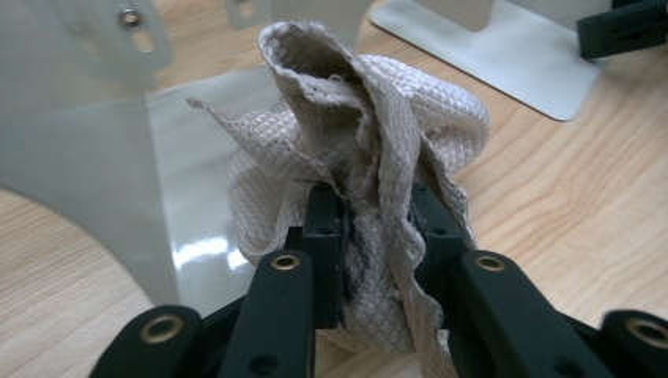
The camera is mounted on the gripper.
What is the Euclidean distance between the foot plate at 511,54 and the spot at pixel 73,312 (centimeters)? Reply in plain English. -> Just about 25.7cm.
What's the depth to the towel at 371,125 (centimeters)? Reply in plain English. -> 8.5cm from the camera.
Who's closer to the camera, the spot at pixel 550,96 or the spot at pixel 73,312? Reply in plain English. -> The spot at pixel 73,312 is closer to the camera.
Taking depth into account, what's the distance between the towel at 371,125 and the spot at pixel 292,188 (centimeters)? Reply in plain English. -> They're about 3.2cm apart.
